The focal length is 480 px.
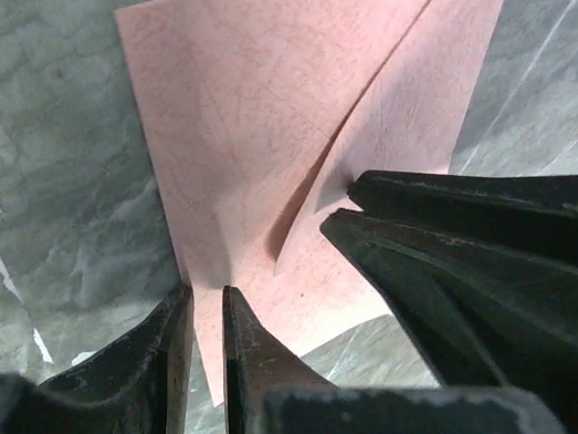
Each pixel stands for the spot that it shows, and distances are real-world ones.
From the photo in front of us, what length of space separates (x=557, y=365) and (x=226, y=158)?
0.088 m

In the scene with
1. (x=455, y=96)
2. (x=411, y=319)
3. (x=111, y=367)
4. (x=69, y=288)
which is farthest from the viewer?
(x=455, y=96)

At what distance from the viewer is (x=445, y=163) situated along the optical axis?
18.8 centimetres

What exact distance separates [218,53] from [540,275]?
3.41 inches

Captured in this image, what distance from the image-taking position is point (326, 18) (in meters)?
0.118

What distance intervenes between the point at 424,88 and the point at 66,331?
0.427ft

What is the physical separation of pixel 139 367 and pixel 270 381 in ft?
0.075

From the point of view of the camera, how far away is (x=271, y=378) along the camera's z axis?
0.078 metres

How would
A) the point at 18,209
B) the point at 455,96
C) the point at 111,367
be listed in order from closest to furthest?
1. the point at 111,367
2. the point at 18,209
3. the point at 455,96

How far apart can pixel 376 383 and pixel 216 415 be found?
0.435ft

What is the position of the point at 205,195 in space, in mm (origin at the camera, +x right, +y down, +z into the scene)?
(-23, -6, 129)

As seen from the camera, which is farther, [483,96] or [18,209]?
[483,96]

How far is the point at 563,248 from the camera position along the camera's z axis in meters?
0.129

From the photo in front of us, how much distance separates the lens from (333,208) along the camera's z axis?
0.163 metres

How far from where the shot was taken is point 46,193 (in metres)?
0.102

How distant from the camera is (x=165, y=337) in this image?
0.314 ft

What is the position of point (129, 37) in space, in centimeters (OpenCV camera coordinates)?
(-3.2, -3.6, 9.3)

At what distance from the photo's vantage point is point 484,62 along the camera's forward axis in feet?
0.542

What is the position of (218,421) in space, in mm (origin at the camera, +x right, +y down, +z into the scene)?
(-34, 97, 220)

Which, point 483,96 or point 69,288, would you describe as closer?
point 69,288

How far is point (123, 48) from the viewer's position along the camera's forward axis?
9.3 cm

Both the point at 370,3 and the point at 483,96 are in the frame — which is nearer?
the point at 370,3

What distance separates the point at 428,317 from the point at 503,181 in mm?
42
